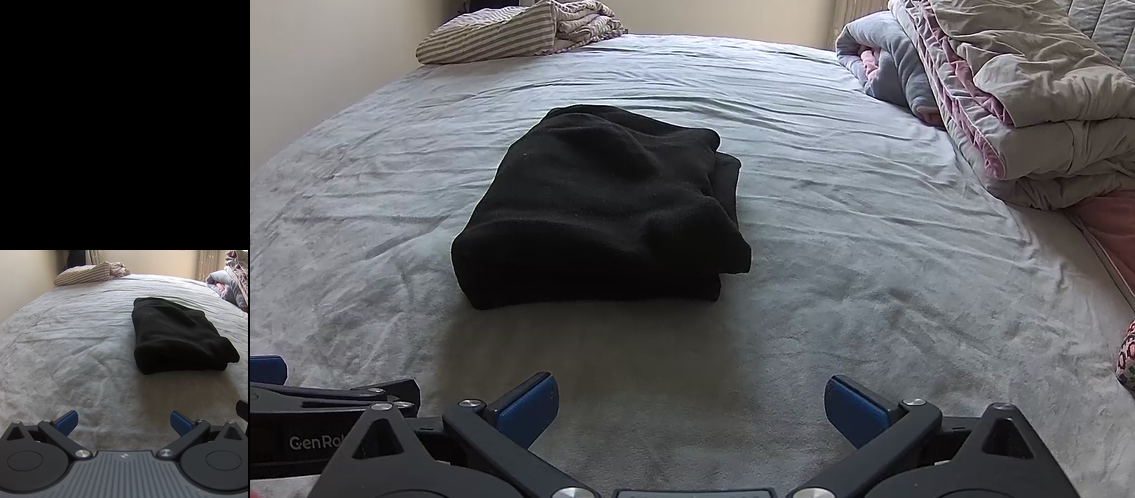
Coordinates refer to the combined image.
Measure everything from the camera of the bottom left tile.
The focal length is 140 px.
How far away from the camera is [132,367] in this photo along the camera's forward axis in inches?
10.81

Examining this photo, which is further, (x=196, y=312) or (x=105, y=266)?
(x=105, y=266)

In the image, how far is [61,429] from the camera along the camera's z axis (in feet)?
0.335

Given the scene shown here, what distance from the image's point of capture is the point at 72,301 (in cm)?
62.8

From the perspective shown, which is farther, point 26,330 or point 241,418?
point 26,330

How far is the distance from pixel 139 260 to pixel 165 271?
484mm

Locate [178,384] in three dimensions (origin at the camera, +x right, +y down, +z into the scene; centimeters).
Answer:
(9.7, 1.9, 24.0)

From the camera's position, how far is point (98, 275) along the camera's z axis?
91.8 cm

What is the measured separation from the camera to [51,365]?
0.969 ft

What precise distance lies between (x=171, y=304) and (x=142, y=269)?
86.12 inches

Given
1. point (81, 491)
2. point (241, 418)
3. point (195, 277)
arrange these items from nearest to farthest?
1. point (81, 491)
2. point (241, 418)
3. point (195, 277)

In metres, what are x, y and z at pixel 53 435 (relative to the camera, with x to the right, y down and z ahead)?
(-0.043, 0.037, 0.072)

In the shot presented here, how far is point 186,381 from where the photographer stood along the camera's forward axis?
245 mm

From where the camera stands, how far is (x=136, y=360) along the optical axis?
0.843 feet

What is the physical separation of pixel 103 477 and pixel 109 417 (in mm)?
165

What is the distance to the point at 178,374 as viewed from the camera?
25.6cm

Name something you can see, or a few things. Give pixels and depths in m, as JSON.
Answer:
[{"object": "grey bed sheet", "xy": [68, 345], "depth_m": 0.345}, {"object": "black garment", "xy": [179, 335], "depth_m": 0.256}]

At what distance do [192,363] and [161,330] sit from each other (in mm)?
87
